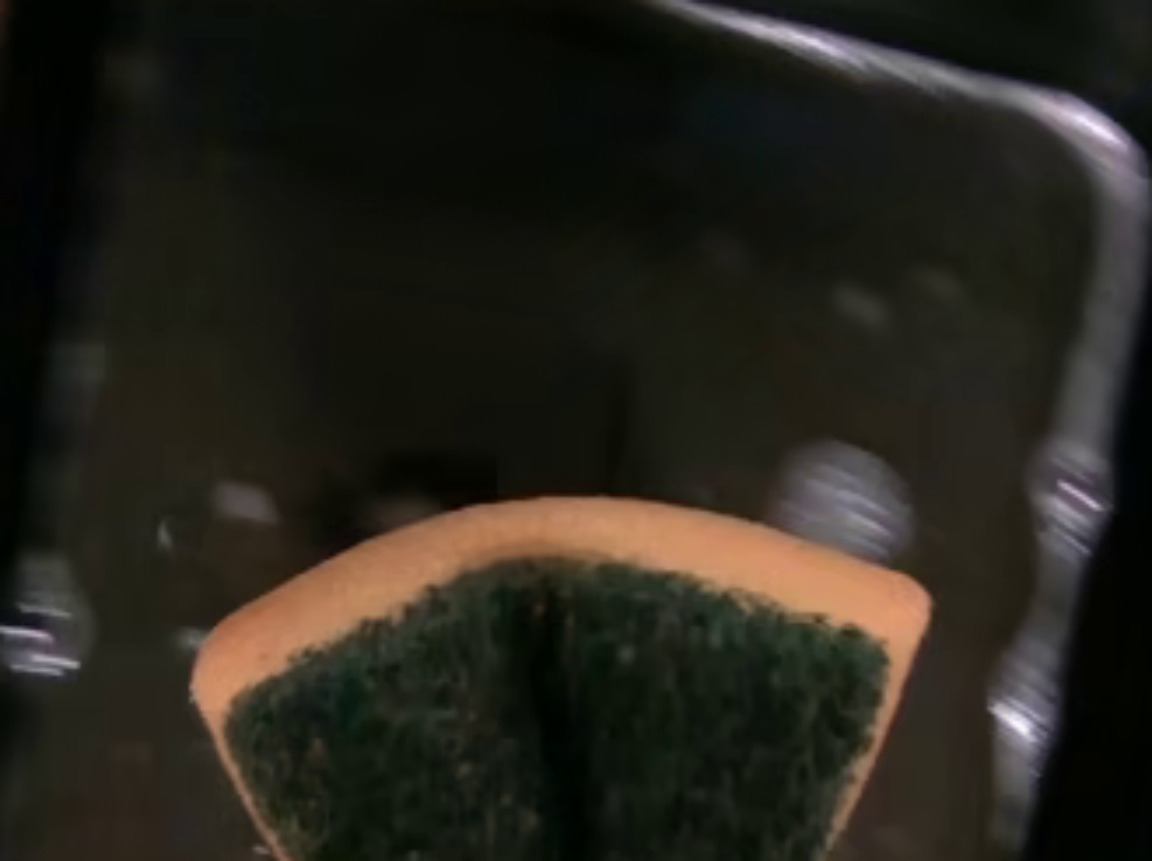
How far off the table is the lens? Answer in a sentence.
The camera is at 18.9cm.
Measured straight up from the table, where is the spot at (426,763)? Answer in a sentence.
Its height is 10.9cm.
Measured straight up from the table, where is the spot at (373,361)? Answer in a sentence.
Its height is 0.0cm.
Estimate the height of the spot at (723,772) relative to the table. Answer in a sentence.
Its height is 11.2cm.
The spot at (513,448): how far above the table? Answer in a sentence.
Its height is 0.0cm.
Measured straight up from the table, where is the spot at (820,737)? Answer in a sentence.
Its height is 11.2cm.
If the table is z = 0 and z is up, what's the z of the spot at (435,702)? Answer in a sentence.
It's 10.7cm up.
